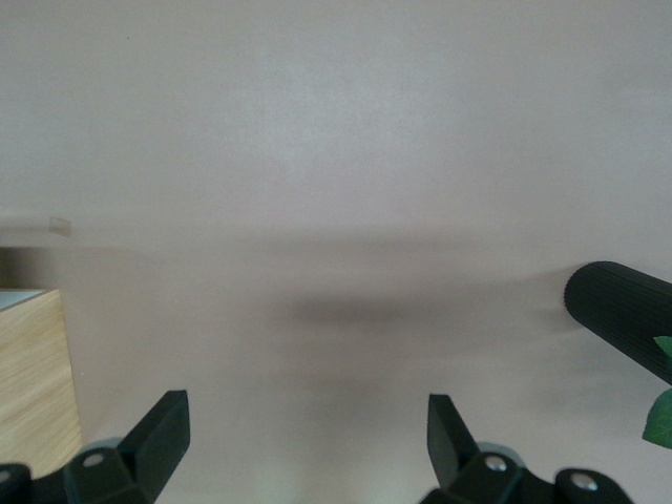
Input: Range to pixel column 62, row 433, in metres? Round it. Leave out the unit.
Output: 0.57
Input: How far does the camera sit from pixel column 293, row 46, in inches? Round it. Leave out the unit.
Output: 19
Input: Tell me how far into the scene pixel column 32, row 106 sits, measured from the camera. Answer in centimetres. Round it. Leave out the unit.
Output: 51
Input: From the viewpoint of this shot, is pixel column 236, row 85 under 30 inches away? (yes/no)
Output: yes
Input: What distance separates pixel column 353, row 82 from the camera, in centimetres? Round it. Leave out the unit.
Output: 50
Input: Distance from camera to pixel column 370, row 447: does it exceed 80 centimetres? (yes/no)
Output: no
